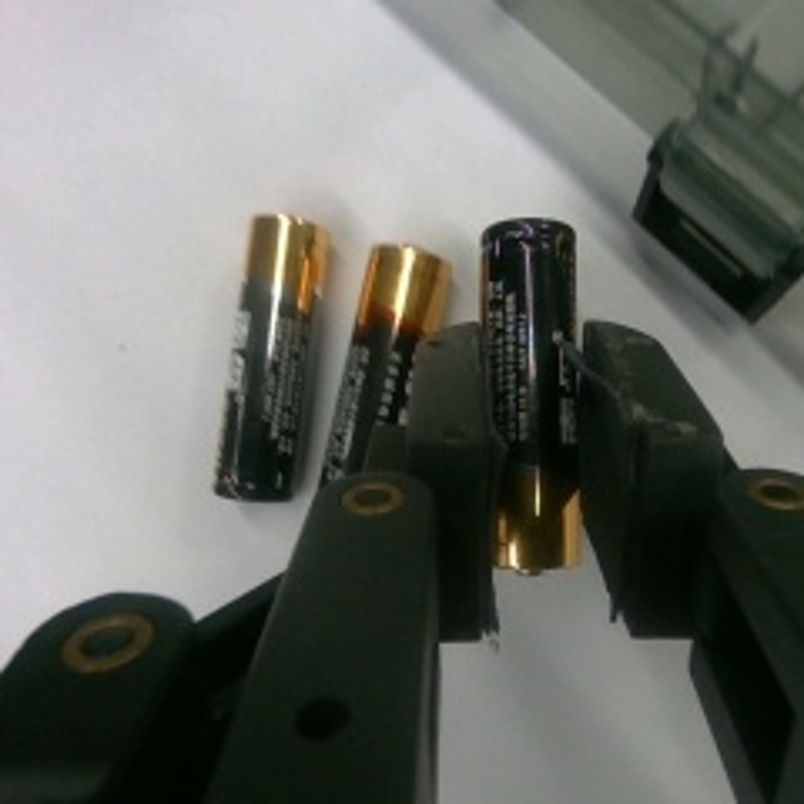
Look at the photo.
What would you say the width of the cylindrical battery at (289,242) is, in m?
0.013 m
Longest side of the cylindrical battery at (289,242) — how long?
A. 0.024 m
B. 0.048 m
B
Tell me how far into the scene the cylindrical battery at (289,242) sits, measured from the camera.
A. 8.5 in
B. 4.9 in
B
